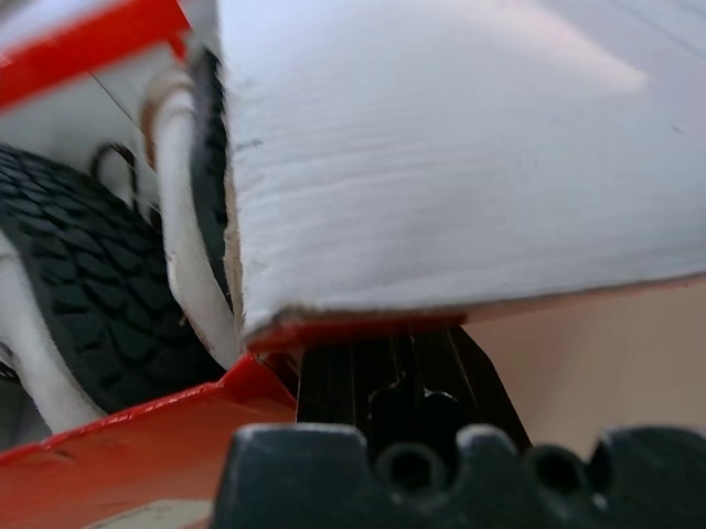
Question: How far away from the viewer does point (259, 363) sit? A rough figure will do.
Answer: Looks like 8 cm.

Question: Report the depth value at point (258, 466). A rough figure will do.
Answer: Roughly 5 cm.

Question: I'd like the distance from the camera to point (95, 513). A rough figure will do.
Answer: 13 cm from the camera.

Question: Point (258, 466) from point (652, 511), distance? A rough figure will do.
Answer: approx 4 cm

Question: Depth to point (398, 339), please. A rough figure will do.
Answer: It's roughly 7 cm from the lens.

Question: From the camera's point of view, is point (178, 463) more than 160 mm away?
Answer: no

